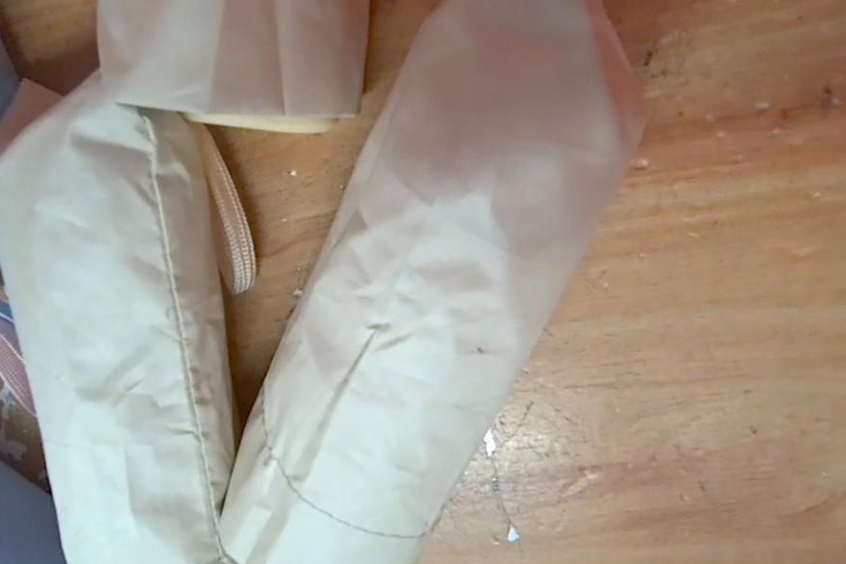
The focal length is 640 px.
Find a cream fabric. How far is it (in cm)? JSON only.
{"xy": [499, 150], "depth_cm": 12.9}
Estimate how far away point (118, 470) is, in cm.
18.2
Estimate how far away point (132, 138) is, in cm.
16.4
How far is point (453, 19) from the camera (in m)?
0.13
